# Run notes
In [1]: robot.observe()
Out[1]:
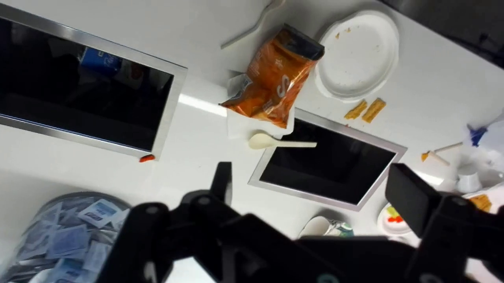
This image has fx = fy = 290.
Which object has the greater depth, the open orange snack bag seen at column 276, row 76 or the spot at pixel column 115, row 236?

Looks like the spot at pixel column 115, row 236.

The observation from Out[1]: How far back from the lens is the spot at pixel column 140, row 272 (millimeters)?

Its depth is about 79mm.

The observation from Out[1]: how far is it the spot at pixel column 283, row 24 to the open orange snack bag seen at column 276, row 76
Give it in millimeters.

Roughly 92mm.

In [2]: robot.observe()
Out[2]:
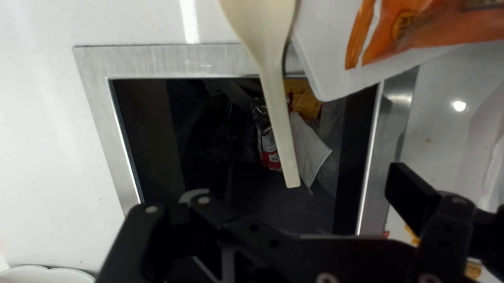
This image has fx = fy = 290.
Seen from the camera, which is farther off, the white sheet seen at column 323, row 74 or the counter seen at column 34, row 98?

The counter is further.

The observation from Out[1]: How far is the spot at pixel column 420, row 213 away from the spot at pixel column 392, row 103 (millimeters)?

My estimate is 463mm.

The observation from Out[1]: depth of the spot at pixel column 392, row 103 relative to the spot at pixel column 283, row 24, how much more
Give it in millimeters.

101mm behind.

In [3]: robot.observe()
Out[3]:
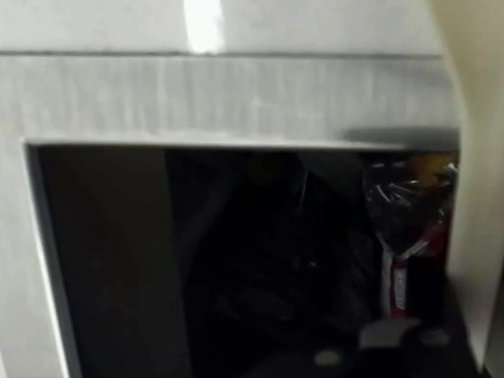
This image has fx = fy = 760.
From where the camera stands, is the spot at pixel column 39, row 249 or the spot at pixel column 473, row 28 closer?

The closer one is the spot at pixel column 473, row 28.

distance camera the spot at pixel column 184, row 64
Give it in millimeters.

It's about 148mm away.

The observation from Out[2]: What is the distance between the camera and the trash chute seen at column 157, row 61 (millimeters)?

Roughly 160mm.

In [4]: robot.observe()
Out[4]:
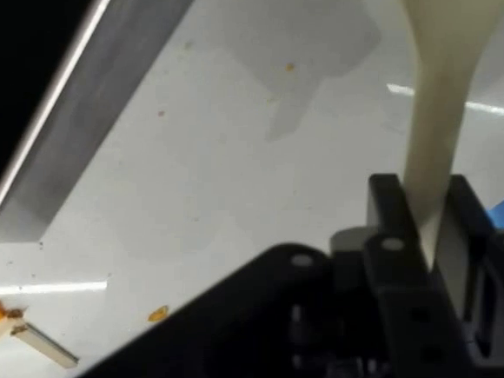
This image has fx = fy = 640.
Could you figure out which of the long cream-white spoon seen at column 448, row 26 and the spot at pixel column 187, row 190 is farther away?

The spot at pixel column 187, row 190, I'd say.

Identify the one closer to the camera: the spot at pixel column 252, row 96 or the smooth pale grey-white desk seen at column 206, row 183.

Pretty sure it's the spot at pixel column 252, row 96.

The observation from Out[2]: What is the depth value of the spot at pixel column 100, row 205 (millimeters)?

About 213mm.

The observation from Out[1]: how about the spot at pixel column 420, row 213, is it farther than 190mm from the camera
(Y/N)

N

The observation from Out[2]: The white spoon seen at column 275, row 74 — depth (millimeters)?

Depth: 158mm.

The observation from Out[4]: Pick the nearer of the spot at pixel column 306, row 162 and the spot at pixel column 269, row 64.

Pretty sure it's the spot at pixel column 269, row 64.

